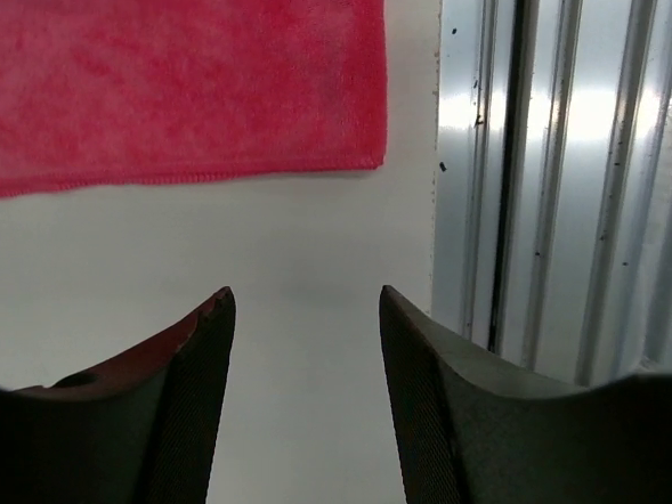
If the camera were level and pointing due north, would the pink towel at (171,68) be toward the west or east? -> west
Laying a cloth over one half of the frame, right or left, which half leaves the part of the pink towel at (171,68) uncovered? -> right
